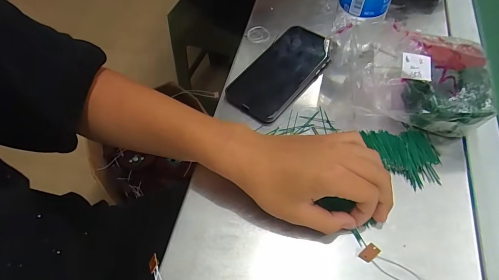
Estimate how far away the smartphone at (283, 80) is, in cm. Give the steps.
Edges: (243, 112), (321, 35)
Actual span across the view ≈ 14.8 cm
Apparent span = √((321 - 243)² + (112 - 35)²) = 110 px
Focal length ≈ 310 px
Depth = focal length × actual span / apparent span = 310 × 14.8 / 110 = 41.7 cm
